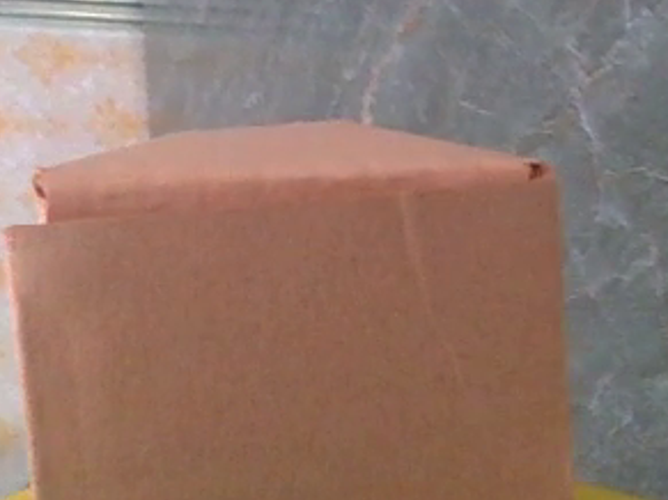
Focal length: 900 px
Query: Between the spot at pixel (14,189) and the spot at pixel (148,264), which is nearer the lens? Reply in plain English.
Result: Going with the spot at pixel (148,264).
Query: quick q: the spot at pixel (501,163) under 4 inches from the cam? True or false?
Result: true
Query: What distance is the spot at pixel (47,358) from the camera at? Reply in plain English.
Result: Close to 2.6 inches.
